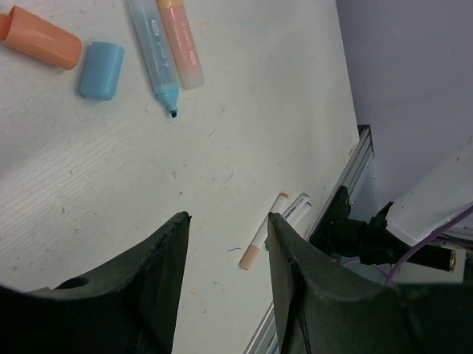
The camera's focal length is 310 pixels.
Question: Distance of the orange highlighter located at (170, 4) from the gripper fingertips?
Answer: 8.2 inches

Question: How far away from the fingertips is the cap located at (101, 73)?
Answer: 5.8 inches

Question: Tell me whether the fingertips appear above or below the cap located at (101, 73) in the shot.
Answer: below

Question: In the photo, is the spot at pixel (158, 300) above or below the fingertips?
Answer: below

